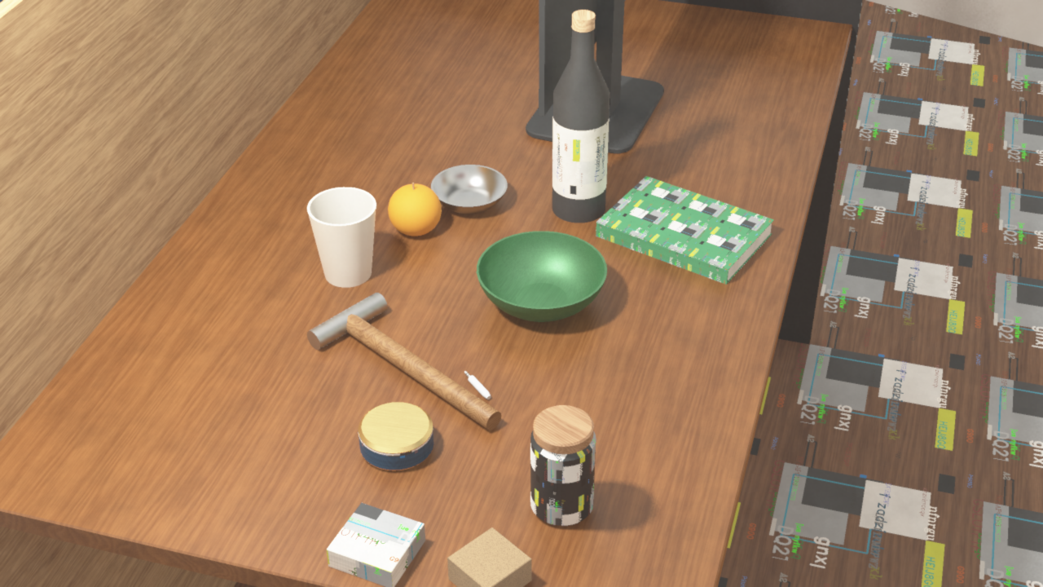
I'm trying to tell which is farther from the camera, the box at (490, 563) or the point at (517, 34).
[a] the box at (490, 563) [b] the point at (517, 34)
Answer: [b] the point at (517, 34)
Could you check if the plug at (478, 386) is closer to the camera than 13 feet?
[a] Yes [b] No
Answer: [a] Yes
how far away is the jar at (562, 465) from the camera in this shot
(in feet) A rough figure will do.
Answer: 5 feet
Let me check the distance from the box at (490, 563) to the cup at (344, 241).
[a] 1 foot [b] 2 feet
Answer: [b] 2 feet
